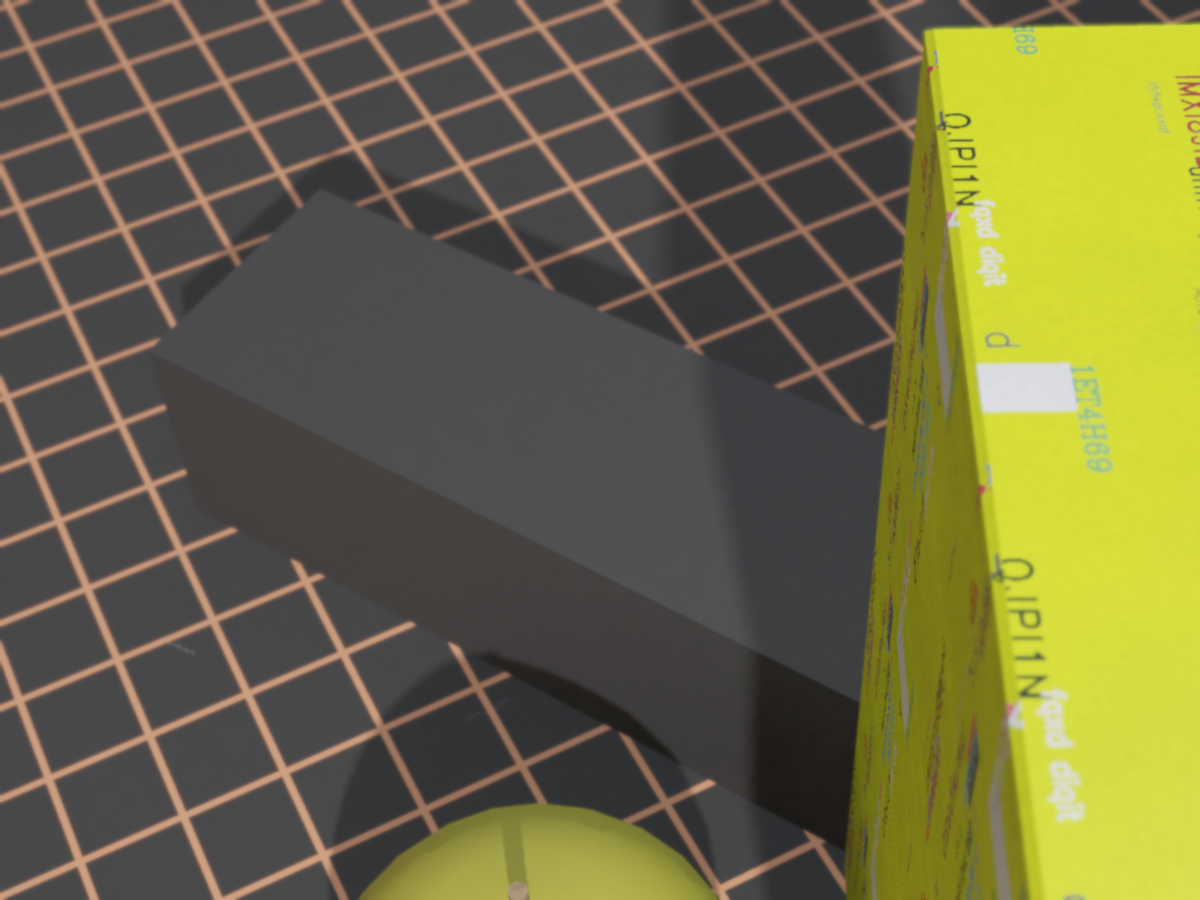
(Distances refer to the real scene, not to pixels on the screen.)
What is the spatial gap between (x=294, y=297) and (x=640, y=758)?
9.9 cm

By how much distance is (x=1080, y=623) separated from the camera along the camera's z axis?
0.148m

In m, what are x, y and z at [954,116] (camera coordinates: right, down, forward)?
(0.033, -0.031, 0.185)

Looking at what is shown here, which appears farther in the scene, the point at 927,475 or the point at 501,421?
the point at 501,421

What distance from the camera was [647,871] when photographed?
26.5 cm

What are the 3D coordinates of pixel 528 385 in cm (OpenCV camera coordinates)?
(-1.2, -1.1, 33.3)

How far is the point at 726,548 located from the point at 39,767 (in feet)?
0.408

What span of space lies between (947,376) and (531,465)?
149 mm

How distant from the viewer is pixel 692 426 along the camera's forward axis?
32.5cm

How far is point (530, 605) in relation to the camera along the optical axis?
32.6 cm

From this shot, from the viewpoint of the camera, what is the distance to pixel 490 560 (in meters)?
0.323

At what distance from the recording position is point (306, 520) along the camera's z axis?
35.2cm

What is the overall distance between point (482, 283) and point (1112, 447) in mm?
202

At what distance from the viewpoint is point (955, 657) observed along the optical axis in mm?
174

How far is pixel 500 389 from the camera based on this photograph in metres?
0.332

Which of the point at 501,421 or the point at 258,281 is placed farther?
the point at 258,281

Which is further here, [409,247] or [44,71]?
[44,71]

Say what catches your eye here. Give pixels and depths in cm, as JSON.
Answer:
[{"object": "block", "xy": [545, 494], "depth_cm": 31.7}]
